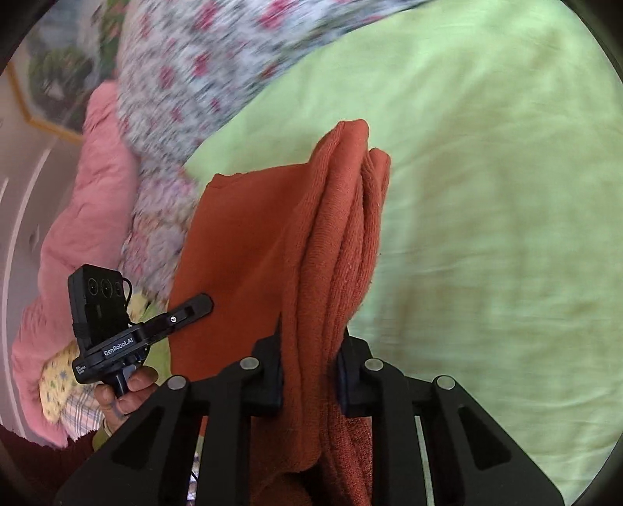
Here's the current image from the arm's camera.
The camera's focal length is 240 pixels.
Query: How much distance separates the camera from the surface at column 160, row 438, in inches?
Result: approximately 1.6 inches
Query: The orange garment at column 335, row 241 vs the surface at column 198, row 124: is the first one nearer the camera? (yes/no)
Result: yes
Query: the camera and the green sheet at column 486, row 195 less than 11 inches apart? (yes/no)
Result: yes
